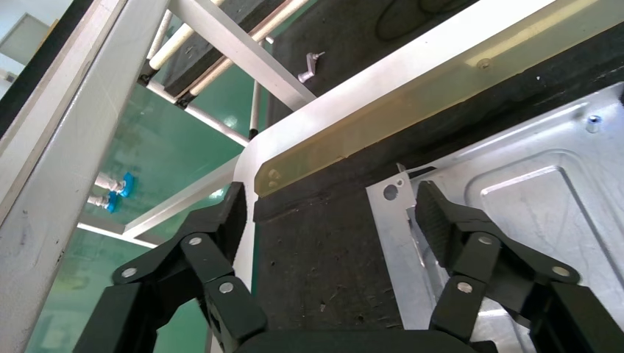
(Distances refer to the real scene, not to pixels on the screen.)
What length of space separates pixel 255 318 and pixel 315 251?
17.3cm

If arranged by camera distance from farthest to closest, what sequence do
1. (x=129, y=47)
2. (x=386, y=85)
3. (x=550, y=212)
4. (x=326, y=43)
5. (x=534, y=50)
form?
(x=326, y=43), (x=386, y=85), (x=129, y=47), (x=534, y=50), (x=550, y=212)

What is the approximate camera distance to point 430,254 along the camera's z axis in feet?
0.623

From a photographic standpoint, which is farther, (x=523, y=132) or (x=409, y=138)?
(x=409, y=138)

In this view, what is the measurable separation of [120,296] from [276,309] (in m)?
0.182

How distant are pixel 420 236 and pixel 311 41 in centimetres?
110.4

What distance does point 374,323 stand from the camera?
0.196 m

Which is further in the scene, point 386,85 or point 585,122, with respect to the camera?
point 386,85

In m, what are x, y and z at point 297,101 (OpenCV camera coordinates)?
(-0.023, -0.116, 0.474)

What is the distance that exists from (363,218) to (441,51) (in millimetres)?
175

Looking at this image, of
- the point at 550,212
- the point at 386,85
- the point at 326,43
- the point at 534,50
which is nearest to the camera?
the point at 550,212

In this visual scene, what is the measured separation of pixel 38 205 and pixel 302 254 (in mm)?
170

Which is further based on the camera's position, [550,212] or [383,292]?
[383,292]

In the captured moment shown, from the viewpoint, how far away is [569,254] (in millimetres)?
149

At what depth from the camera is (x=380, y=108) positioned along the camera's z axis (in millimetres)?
263

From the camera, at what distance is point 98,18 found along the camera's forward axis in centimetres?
24.1

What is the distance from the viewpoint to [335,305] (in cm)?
22.0

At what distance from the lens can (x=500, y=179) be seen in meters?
0.182

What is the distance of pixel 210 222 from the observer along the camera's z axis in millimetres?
127

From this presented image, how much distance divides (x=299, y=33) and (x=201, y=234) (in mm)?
1268

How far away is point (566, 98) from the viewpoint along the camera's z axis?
17.4 centimetres

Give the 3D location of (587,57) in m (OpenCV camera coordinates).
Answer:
(0.153, -0.068, 0.176)

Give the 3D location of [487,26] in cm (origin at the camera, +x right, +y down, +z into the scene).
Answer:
(14.4, -12.7, 26.1)
